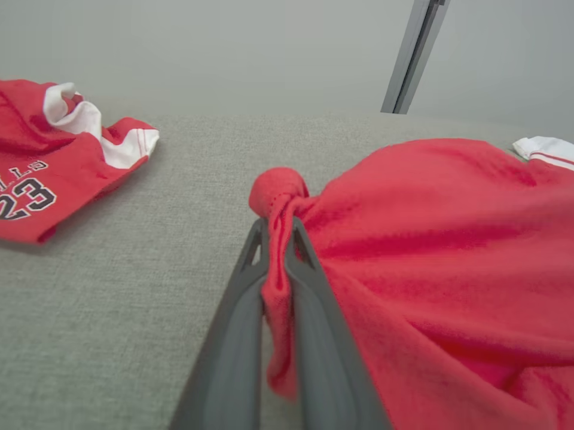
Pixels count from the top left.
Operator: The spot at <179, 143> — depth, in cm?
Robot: ~26.3 cm
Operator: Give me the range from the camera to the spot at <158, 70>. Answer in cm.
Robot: ~61.3 cm
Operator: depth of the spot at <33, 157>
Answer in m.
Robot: ~0.217 m
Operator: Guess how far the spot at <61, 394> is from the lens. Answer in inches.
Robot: ~4.7 in
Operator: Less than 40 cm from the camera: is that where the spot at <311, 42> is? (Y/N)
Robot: N
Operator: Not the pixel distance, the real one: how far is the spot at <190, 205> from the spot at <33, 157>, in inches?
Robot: ~5.4 in
